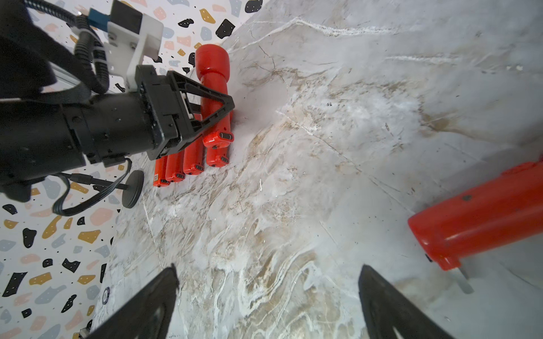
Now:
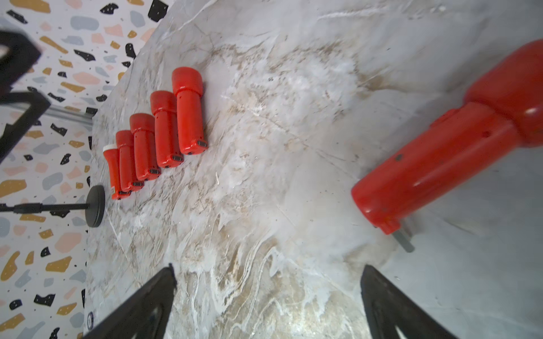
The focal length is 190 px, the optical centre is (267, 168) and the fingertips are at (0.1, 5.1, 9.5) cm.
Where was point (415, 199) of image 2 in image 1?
[478, 242]
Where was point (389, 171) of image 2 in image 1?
[454, 208]
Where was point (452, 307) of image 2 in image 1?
out of view
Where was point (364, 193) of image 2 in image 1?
[424, 224]
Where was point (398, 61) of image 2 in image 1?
[467, 108]
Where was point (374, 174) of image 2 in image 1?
[437, 208]
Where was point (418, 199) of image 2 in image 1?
[483, 242]
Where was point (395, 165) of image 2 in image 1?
[462, 204]
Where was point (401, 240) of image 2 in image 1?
[459, 279]
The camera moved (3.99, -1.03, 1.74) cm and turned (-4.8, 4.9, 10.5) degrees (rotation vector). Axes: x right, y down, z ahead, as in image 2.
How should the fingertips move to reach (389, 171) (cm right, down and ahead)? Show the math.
Match in image 1: (454, 208)
Lens distortion: small
With the camera's turn undone = (454, 208) rotated by (4.8, -4.9, -10.5) degrees = (426, 159)
Parallax in x = 426 - 389 = 37 px
Pixels from centre = 426 - 267 = 159 px
Depth = (focal length × move right - pixels from centre × move ahead) / parallax = (190 × 3.99 - 159 × 1.74) / 37 = (758.1 - 276.66) / 37 = 481.44 / 37 = 13.0 cm
Right of the camera = (x - centre x) × depth / focal length = (389 - 267) × 13.0 / 190 = 8.3 cm
Down from the camera = (y - centre y) × depth / focal length = (171 - 168) × 13.0 / 190 = 0.2 cm
Offset = (right, down, depth) - fingertips = (8.3, 0.2, 13.0) - (0.1, 5.1, 9.5) = (8.2, -4.9, 3.5) cm
Between the fingers? no
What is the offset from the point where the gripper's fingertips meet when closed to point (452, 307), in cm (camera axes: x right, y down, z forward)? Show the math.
Match in image 1: out of view, so can't triangulate
Estimated depth ≈ 12.7 cm
Right of the camera ≈ 12.4 cm
Down from the camera ≈ 8.7 cm
Offset = (right, down, depth) - fingertips = (12.4, 8.7, 12.7) - (0.1, 5.1, 9.5) = (12.3, 3.6, 3.2) cm
Between the fingers? no
